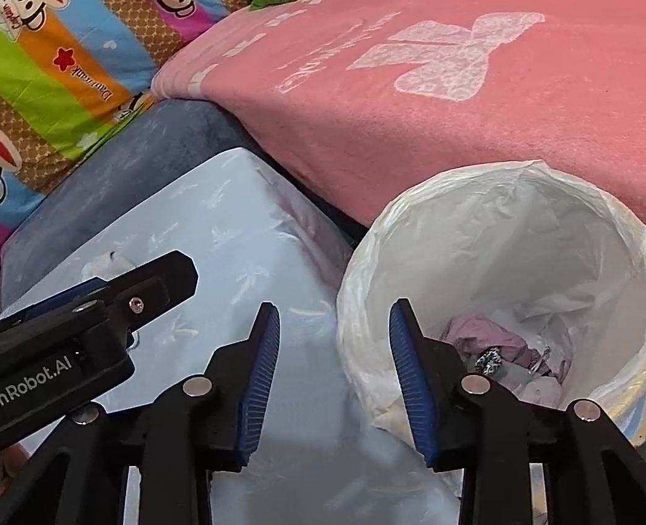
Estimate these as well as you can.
> Tell me the distance from the camera to pixel (138, 211). No need to be exact.
550 millimeters.
> Pixel (216, 53) and pixel (335, 169): which is further from the camera?
Pixel (216, 53).
> Please tell me the depth of pixel (404, 38) as seen from the camera. No need to be exact.
480 millimeters.
> Compute the depth of pixel (538, 198) in camera coordinates. No need to be exact.
295 millimeters.
> Work out how far pixel (521, 98) is from the camera's viewpoint. No need to be exact.
310 millimeters.
